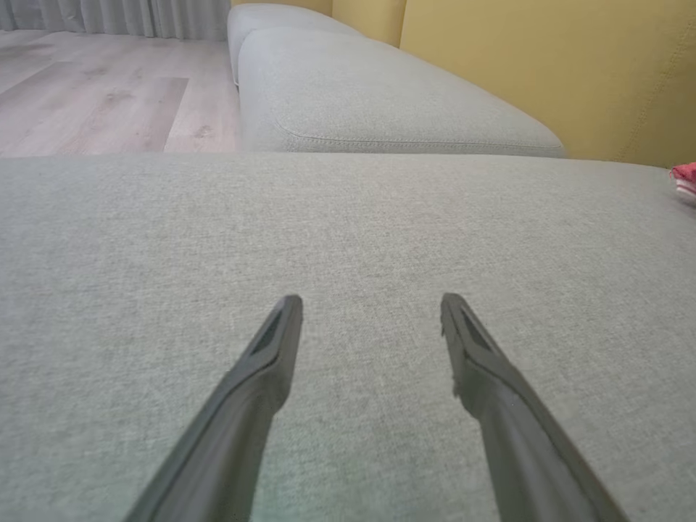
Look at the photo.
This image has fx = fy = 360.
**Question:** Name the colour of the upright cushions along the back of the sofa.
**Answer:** Mustard yellow

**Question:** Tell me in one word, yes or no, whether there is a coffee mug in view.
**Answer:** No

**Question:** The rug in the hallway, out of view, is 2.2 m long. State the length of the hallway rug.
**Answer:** The hallway rug is 2.2 m long.

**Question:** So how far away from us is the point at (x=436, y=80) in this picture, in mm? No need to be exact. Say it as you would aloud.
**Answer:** seven hundred fifty-four millimetres

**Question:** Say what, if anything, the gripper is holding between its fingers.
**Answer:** The gripper isn't holding anything.

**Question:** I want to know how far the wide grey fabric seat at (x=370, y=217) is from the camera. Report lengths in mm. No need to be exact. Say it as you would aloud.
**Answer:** two hundred thirty millimetres

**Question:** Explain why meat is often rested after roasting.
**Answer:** Resting lets the juices settle back through the meat so that it stays moist when it's cut.

